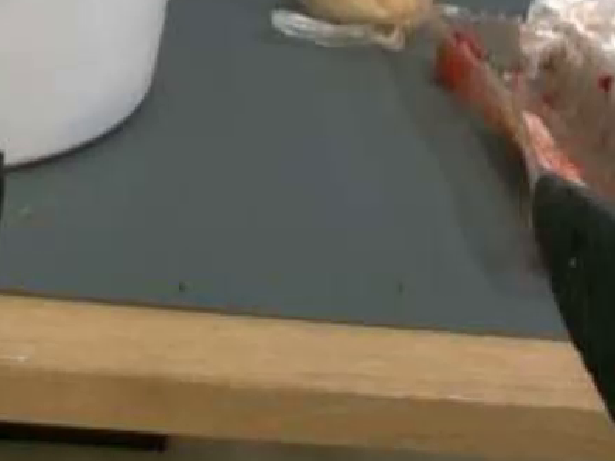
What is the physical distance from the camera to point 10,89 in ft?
0.908

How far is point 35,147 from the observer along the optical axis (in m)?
0.300

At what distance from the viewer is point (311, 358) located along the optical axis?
10.48 inches

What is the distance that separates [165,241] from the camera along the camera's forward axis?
0.953ft

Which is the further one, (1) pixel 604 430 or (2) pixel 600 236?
(1) pixel 604 430

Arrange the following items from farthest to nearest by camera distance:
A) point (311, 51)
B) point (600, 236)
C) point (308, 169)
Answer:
point (311, 51) → point (308, 169) → point (600, 236)

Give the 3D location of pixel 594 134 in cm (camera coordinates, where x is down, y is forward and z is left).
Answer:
(-4.0, 40.3, -15.6)

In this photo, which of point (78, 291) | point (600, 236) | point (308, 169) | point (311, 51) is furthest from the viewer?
point (311, 51)

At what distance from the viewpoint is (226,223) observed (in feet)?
1.008

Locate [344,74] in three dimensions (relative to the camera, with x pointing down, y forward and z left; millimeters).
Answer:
(-73, 430, -21)

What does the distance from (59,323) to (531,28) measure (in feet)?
1.139

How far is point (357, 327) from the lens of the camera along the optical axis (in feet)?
0.923

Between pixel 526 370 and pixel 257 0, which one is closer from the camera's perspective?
pixel 526 370

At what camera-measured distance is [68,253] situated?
27.5cm

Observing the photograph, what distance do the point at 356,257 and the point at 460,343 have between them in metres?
0.051

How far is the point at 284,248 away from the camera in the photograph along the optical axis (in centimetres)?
30.3

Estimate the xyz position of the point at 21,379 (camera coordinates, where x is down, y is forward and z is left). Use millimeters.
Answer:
(41, 243, 105)

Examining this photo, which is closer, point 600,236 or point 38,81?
point 600,236

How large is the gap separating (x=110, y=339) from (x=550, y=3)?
0.401 metres

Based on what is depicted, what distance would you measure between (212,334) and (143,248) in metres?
0.045

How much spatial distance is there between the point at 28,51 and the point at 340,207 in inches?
5.93

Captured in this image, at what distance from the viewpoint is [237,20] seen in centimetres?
46.5

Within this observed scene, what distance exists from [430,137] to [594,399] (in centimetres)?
14.8
